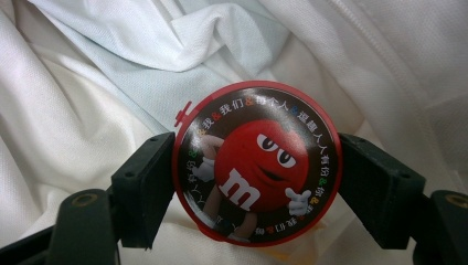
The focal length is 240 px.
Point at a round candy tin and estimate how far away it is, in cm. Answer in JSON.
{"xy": [257, 163], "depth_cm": 7.6}
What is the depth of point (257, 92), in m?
0.074
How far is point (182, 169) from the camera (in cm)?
7.8
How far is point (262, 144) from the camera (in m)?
0.075
